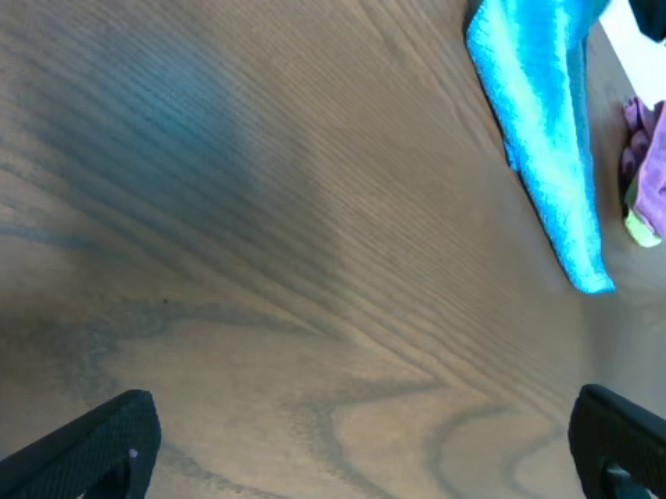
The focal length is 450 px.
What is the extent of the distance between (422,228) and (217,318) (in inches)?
5.80

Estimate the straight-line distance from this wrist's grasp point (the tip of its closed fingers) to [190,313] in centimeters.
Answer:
10.6

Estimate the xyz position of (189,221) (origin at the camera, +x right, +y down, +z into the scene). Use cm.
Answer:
(-5.8, -1.1, 18.5)

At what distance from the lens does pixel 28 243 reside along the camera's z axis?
0.490 feet

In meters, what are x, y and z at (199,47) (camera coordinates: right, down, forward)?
(-0.057, -0.086, 0.194)

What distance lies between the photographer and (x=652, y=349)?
1.969ft

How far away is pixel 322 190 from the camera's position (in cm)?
23.3

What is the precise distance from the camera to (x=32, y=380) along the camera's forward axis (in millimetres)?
147

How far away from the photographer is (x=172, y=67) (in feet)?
0.611

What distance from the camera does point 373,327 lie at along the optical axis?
0.248 metres

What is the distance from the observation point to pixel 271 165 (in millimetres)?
214

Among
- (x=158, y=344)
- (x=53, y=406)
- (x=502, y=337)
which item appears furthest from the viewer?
(x=502, y=337)

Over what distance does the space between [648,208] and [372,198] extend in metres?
0.474

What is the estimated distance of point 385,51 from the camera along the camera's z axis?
0.275 metres

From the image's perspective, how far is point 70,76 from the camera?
0.161 meters

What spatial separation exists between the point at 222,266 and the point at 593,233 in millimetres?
365

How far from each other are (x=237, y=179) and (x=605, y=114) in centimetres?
53.4

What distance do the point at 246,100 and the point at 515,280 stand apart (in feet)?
0.846

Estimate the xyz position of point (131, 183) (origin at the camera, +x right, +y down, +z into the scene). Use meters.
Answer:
(-0.075, -0.025, 0.172)

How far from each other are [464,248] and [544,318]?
135mm

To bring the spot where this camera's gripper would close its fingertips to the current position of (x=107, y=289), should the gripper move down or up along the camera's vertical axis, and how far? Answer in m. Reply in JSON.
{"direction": "up", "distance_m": 0.020}

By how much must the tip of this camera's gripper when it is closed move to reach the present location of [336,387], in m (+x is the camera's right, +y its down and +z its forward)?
(-0.002, 0.036, 0.132)

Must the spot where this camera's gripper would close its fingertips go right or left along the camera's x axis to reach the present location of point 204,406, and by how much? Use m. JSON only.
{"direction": "left", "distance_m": 0.055}

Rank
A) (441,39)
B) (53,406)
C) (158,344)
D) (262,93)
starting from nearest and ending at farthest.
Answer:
(53,406), (158,344), (262,93), (441,39)

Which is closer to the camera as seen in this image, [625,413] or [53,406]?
[625,413]

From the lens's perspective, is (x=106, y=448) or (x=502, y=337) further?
(x=502, y=337)
